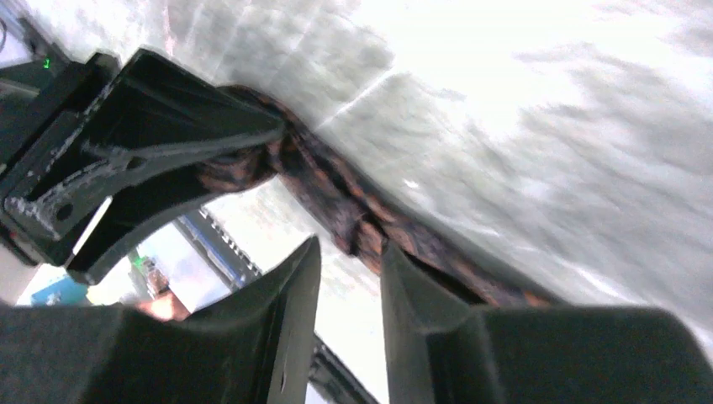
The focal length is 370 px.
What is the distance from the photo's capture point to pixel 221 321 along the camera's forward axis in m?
0.066

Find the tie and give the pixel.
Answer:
[345,211]

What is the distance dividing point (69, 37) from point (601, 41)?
0.531 metres

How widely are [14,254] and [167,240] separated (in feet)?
1.577

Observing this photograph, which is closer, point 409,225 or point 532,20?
point 532,20

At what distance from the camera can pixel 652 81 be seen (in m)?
0.099

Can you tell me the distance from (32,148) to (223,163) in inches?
3.10

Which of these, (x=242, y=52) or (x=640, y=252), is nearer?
(x=640, y=252)

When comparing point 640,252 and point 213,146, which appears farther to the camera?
point 213,146

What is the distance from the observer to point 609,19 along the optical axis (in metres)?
0.098

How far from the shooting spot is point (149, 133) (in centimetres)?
17.5

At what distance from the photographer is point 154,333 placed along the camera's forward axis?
0.037 meters

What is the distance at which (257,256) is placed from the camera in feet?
1.214

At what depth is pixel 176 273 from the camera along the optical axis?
71.7 cm

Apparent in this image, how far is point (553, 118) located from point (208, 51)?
214 mm

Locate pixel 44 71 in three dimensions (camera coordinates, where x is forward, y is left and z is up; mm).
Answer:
(464, 409, 165)

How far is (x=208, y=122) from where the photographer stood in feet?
0.620

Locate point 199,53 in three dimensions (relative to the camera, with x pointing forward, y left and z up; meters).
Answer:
(0.245, 0.111, 0.099)
